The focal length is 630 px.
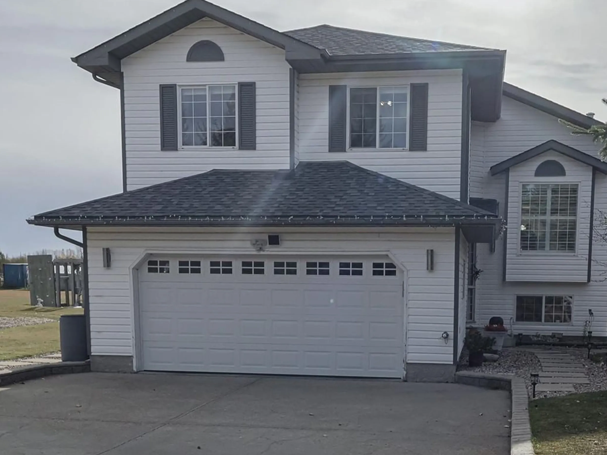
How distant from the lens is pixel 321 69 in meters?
12.7

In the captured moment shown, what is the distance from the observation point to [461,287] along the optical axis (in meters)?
11.8

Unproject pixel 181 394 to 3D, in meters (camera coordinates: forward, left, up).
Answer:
(10.13, 1.96, -2.68)

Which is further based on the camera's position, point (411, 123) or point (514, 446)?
point (411, 123)

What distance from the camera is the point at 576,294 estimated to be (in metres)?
15.5

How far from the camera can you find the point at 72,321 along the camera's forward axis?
12435 millimetres

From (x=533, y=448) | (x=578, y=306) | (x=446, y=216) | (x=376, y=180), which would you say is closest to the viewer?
(x=533, y=448)

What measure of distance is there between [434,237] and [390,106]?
10.6 ft

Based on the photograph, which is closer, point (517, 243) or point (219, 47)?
point (219, 47)

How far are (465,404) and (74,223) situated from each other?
7.50 m

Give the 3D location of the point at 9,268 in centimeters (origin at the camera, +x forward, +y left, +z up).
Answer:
(4631, 2123, -295)

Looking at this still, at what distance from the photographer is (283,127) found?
41.8 ft

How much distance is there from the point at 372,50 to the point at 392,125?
1.56 meters

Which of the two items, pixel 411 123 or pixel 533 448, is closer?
pixel 533 448

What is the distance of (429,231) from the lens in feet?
35.4

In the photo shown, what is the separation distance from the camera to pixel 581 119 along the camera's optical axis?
15091 millimetres

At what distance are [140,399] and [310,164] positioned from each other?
18.9 ft

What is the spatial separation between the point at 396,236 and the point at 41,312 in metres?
21.3

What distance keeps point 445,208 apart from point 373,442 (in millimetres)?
4707

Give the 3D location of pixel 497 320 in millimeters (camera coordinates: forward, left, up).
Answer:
(15017, -4715, -2252)

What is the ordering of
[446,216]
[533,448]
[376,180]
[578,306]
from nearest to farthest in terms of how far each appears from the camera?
[533,448]
[446,216]
[376,180]
[578,306]

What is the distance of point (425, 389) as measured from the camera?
1028 cm

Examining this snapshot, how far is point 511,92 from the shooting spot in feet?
51.0
